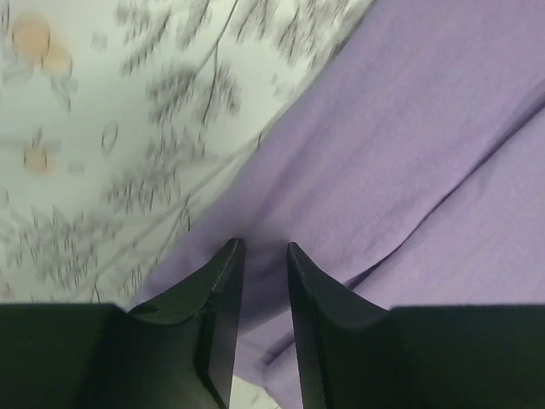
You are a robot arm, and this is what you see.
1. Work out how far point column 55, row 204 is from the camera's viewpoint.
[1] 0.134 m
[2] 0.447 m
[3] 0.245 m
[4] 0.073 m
[1]
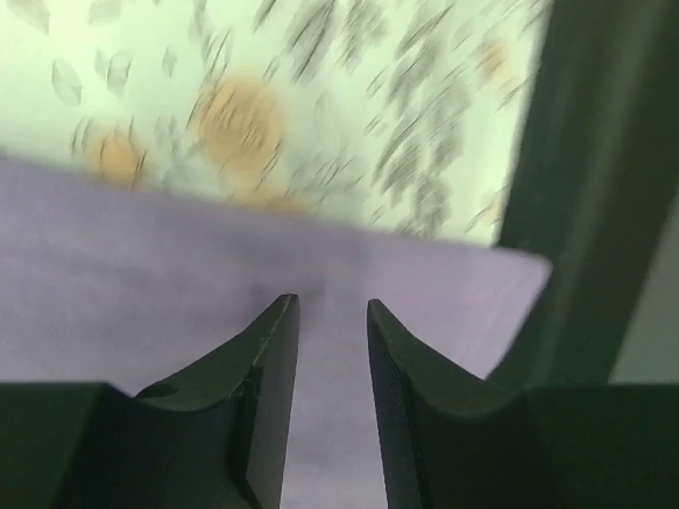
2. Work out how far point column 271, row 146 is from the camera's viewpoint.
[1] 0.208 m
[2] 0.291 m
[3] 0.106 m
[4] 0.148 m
[4]
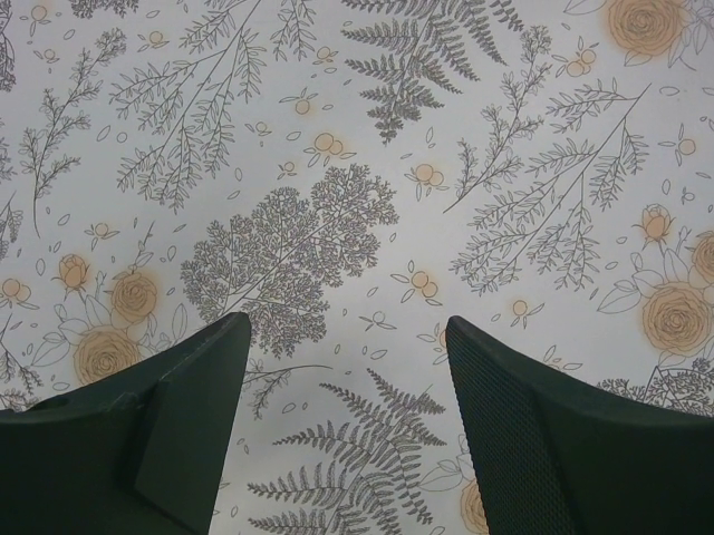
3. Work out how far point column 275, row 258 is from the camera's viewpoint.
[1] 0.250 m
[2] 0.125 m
[1]
